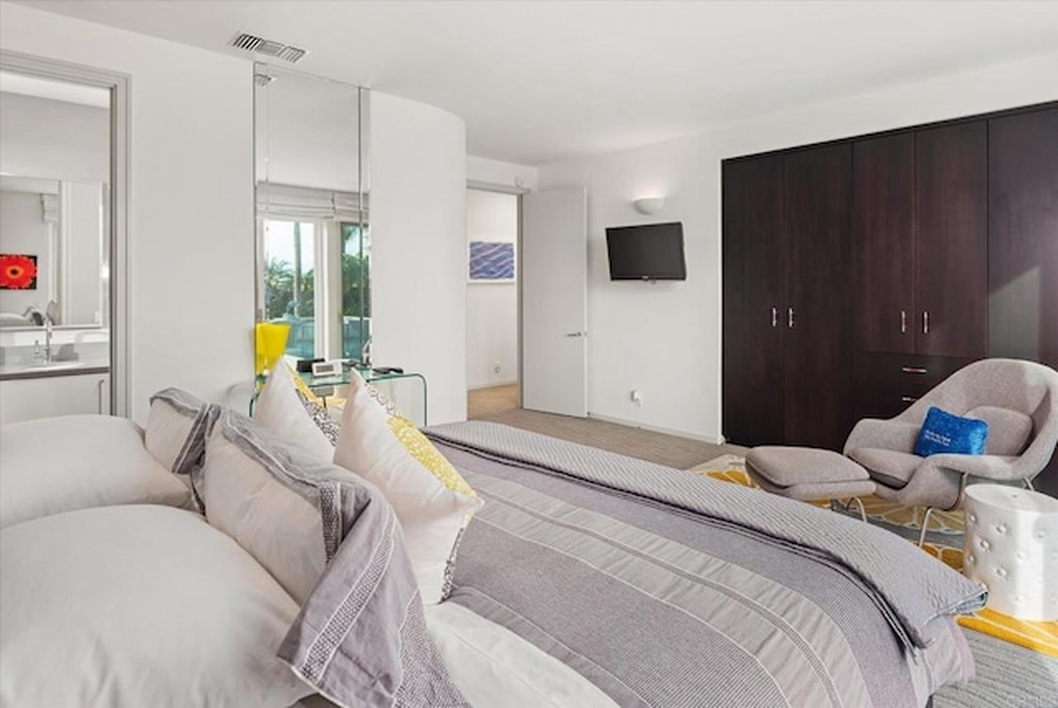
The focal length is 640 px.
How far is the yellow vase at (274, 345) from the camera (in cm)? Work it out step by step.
Endpoints: (264, 321), (264, 374)
Physical size: about 31.2 cm
Apparent size = 374 - 321 = 53 px
Distance = focal length * physical size / apparent size = 640 * 31.2 / 53 = 376.8 cm
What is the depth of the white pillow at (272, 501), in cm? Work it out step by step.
Endpoints: (205, 448), (328, 562)
Physical size: about 28.3 cm
Apparent size = sqrt((328 - 205)^2 + (562 - 448)^2) = 168 px
Distance = focal length * physical size / apparent size = 640 * 28.3 / 168 = 107.8 cm
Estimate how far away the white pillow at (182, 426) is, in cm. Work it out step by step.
Endpoints: (189, 394), (162, 465)
Physical size: about 20.6 cm
Apparent size = sqrt((189 - 162)^2 + (465 - 394)^2) = 76 px
Distance = focal length * physical size / apparent size = 640 * 20.6 / 76 = 173.5 cm
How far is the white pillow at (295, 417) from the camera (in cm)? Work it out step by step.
Endpoints: (277, 362), (331, 462)
Physical size: about 31.0 cm
Apparent size = sqrt((331 - 277)^2 + (462 - 362)^2) = 114 px
Distance = focal length * physical size / apparent size = 640 * 31.0 / 114 = 174.0 cm
